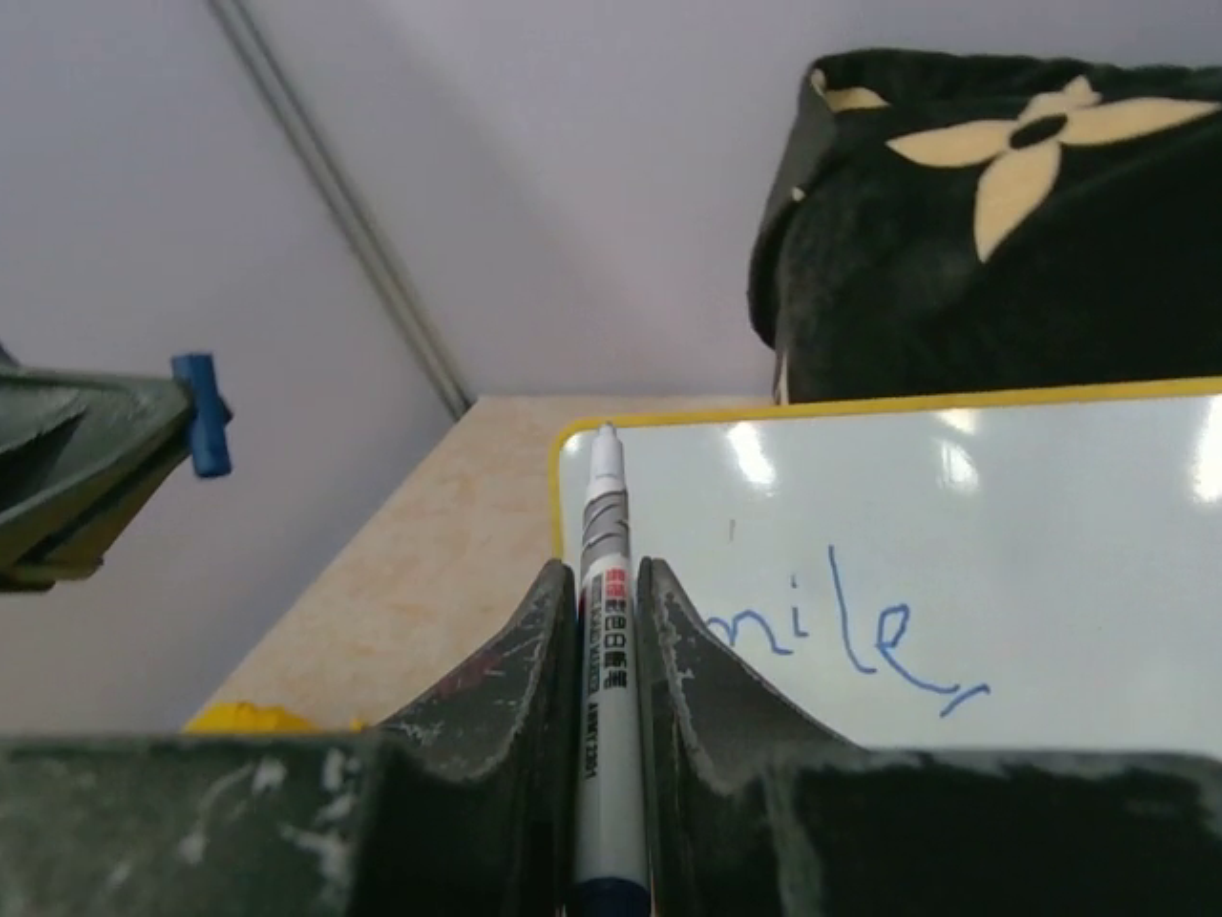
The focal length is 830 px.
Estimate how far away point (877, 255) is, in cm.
50.6
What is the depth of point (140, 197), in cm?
74.9
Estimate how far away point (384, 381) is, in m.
0.98
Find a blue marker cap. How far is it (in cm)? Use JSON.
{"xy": [188, 363], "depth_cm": 25.4}
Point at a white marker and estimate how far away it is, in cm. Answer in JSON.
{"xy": [610, 841], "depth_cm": 9.0}
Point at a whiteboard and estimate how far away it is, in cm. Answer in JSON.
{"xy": [1066, 568], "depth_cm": 32.1}
